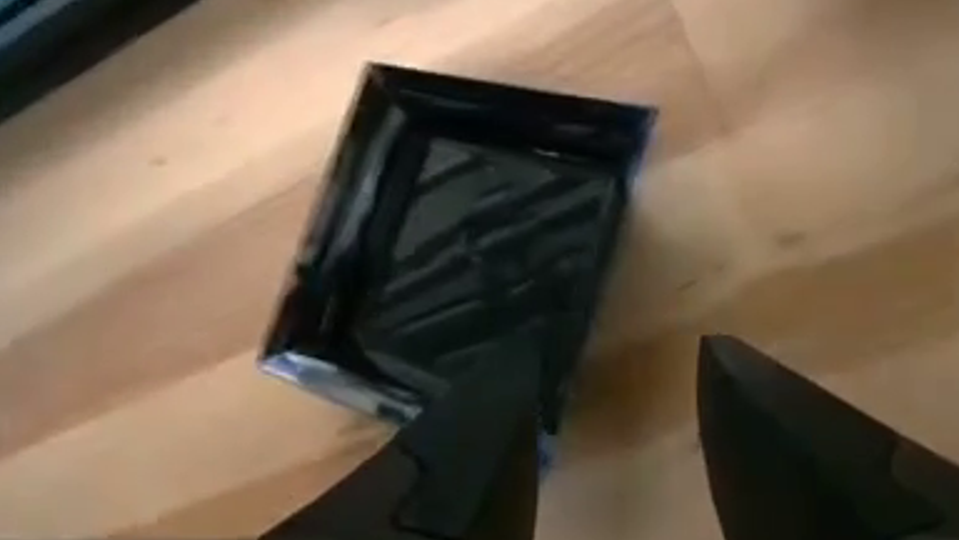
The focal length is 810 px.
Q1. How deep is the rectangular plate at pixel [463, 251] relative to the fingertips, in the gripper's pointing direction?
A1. ~5.4 centimetres.

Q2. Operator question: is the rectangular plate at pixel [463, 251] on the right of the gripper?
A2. No.

